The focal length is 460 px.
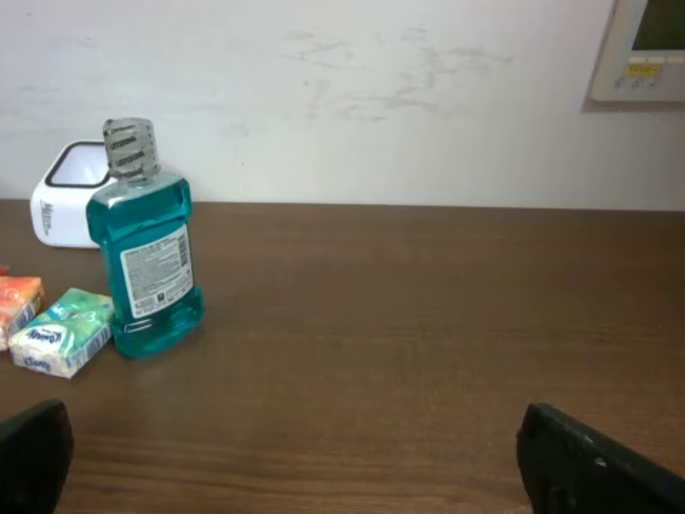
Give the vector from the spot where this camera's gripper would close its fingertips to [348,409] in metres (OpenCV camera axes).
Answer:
(0.014, 0.070, 0.227)

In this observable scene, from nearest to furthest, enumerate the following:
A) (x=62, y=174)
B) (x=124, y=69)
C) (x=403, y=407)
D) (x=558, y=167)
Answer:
(x=403, y=407)
(x=62, y=174)
(x=124, y=69)
(x=558, y=167)

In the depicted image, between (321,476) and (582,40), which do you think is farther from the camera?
(582,40)

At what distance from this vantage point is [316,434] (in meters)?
0.300

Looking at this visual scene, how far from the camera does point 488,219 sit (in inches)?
24.24

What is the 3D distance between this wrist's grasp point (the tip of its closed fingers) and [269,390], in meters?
0.248

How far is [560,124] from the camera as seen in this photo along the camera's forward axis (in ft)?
1.968

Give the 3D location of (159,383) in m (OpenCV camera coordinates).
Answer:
(-0.135, 0.093, 0.327)

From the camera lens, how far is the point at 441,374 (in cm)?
35.8

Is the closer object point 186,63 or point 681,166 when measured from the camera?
point 186,63

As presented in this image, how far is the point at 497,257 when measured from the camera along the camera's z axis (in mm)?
527

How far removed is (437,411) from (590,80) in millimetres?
460

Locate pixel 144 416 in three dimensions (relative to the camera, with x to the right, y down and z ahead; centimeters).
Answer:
(-13.4, 10.8, 30.1)

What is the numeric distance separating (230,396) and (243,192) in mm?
355

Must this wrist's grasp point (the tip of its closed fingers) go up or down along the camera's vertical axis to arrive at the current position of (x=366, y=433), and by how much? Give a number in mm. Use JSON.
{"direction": "down", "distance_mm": 80}

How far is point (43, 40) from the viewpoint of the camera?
50.7 centimetres

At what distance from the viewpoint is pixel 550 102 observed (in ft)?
1.917

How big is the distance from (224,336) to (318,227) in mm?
226

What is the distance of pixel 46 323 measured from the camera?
33.0cm

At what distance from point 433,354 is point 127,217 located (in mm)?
251

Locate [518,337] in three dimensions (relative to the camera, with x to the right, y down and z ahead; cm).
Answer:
(14.6, 6.8, 40.6)

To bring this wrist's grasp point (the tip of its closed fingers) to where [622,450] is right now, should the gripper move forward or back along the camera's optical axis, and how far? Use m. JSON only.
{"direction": "back", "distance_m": 0.018}

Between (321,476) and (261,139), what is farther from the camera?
(261,139)

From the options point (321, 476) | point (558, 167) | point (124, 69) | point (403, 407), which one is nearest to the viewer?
point (321, 476)

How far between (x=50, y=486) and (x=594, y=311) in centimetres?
46.1

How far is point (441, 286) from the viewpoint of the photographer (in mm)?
469

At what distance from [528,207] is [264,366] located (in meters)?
0.459
